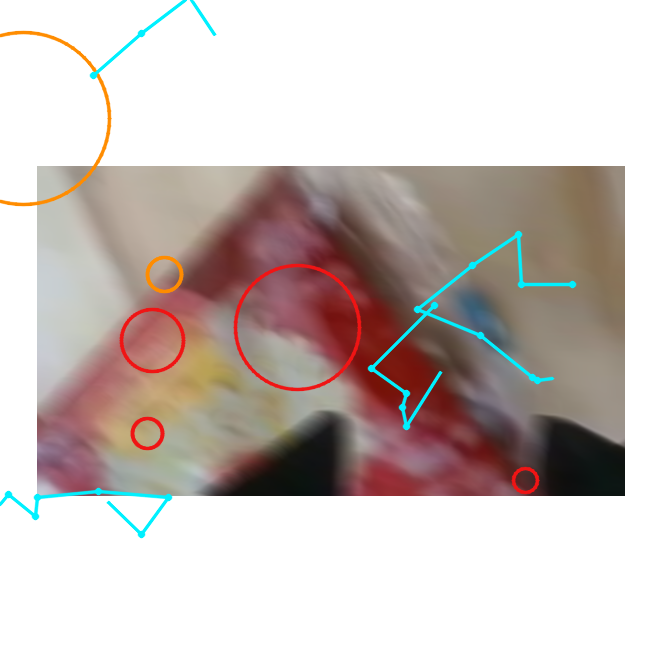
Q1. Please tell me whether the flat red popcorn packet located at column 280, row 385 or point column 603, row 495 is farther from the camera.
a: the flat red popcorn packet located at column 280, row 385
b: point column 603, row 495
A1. a

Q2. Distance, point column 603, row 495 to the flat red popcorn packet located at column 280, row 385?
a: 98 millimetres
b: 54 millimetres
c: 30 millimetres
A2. a

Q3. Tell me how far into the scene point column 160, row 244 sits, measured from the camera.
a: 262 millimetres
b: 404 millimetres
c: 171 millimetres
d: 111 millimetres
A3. c

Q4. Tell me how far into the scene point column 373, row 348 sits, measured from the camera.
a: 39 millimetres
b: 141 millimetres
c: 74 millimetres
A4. b

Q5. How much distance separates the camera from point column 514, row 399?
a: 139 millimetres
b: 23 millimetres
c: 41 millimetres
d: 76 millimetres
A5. a

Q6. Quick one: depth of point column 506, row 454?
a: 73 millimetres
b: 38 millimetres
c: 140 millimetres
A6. c

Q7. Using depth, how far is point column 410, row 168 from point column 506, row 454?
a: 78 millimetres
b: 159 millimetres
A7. a

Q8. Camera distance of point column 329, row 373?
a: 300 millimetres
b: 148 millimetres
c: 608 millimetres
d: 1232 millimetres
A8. b

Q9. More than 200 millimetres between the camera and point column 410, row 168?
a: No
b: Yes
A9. a

